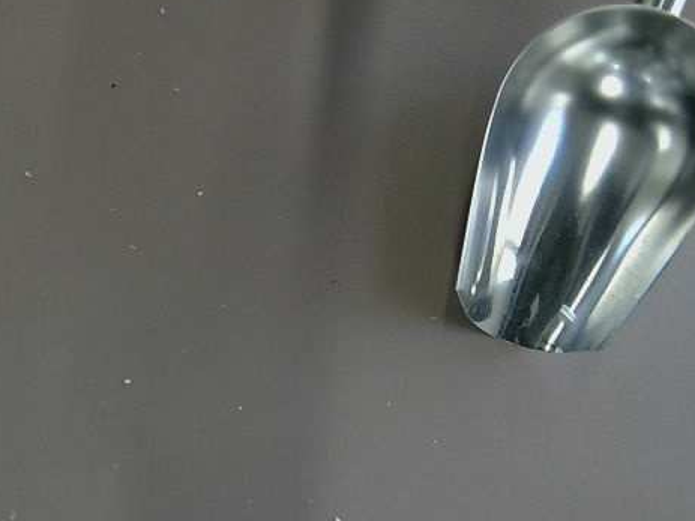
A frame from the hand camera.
Query: camera to the metal scoop at (595, 179) distance pls
A rough figure will do. Use a full sentence.
Result: From where the picture was taken, the metal scoop at (595, 179) is about 12 in away.
Query: How far does the metal scoop at (595, 179) sit from the spot at pixel (134, 224)? A rough figure will do. Use a full sentence.
Result: The distance from the spot at pixel (134, 224) to the metal scoop at (595, 179) is 8 in.
Query: Calculate the distance from the spot at pixel (604, 101) to the spot at pixel (524, 433). A rough figure will do. Use a full sentence.
Result: From the spot at pixel (604, 101) to the spot at pixel (524, 433) it is 6 in.
Query: For this image, determine the depth of the spot at pixel (482, 382). A rough figure will do. Use a full sentence.
Result: Relative to the camera, the spot at pixel (482, 382) sits at a depth of 13 in.
Query: Estimate, in the real 3D scene, the distance from the spot at pixel (333, 497) to the spot at pixel (482, 382). A rough figure will do. Use a full sentence.
Result: The Euclidean distance from the spot at pixel (333, 497) to the spot at pixel (482, 382) measures 3 in.
Query: Camera-to-spot at pixel (604, 101) range? A rough figure will do. Use a full sentence.
Result: The camera is separated from the spot at pixel (604, 101) by 12 in.
Query: depth of the spot at pixel (134, 224)
A rough figure will do. Use a full sentence.
Result: The depth of the spot at pixel (134, 224) is 13 in.
Query: Where along the depth axis is the spot at pixel (524, 433), counting from the camera? A rough figure will do. Use a full sentence.
Result: The camera sees the spot at pixel (524, 433) at a depth of 13 in.
